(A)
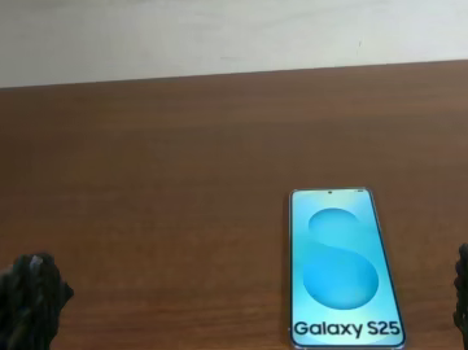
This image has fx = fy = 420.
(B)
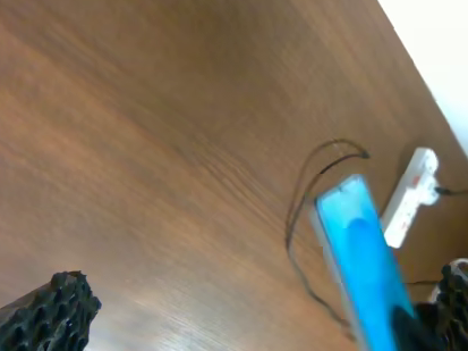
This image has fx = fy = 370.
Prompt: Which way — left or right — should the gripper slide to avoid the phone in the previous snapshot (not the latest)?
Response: left

